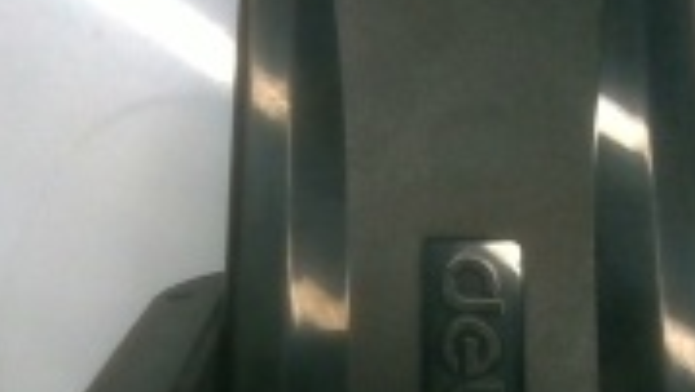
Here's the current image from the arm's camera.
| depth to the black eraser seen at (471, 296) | 3.0 in |
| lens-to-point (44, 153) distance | 4.8 in |
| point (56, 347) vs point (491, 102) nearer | Point (491, 102) |
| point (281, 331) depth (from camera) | 3.1 in |
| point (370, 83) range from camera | 3.3 in |
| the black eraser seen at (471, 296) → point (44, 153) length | 2.9 in |
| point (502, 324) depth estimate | 3.0 in |
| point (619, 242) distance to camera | 3.0 in |
